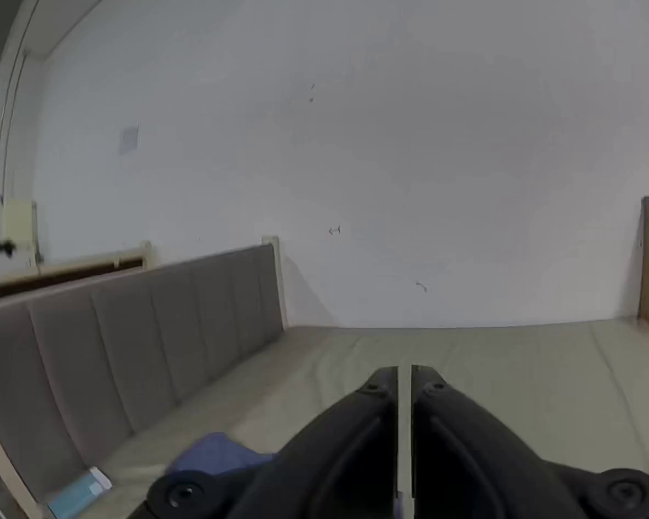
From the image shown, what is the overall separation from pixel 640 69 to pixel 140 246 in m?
2.564

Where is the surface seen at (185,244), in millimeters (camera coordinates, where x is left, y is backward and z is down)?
(739, -1572, -67)

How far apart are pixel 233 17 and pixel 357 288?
1.520m

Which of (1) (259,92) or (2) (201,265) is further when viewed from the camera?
(1) (259,92)

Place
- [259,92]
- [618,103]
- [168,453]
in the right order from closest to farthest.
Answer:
[168,453], [618,103], [259,92]

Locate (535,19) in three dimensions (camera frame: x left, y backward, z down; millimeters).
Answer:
(-769, -776, -964)

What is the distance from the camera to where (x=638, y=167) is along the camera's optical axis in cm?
72.1

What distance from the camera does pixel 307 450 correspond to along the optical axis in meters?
0.067

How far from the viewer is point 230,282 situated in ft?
3.332

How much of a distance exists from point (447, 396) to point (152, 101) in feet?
6.869

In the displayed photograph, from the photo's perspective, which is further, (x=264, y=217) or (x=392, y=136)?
(x=264, y=217)

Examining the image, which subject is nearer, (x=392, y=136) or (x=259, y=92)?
(x=392, y=136)

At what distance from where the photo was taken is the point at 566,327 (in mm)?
878

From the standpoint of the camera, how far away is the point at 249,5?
4.127ft

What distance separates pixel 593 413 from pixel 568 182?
32.89 inches

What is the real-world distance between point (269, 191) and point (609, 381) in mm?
1387

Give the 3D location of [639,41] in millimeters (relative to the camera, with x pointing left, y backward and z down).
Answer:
(-1222, -574, -921)

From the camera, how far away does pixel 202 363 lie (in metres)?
0.866

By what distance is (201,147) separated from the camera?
4.768 feet

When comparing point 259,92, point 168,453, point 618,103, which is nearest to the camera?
point 168,453

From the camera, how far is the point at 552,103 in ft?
2.724

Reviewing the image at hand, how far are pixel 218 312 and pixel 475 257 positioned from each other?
2.981ft

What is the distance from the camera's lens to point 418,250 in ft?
3.694
